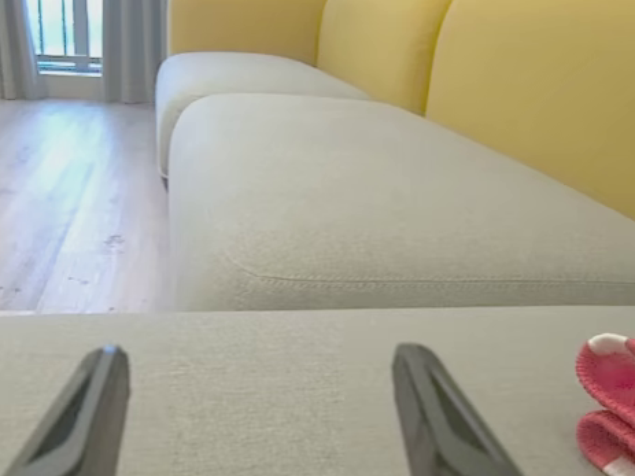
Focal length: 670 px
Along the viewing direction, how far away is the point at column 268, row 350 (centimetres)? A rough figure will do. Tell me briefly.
The depth of the point at column 268, row 350 is 38cm.
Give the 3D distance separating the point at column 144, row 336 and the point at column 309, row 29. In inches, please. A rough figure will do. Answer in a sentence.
The real-world distance between the point at column 144, row 336 and the point at column 309, row 29 is approximately 101in.
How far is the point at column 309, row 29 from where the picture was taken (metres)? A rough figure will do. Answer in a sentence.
From the viewpoint of this photo, the point at column 309, row 29 is 2.79m away.
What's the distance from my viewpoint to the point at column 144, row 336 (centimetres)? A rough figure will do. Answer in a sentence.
Along the camera's viewing axis, the point at column 144, row 336 is 39cm out.
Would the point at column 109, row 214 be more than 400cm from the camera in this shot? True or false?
false
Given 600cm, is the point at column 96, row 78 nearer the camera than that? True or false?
true
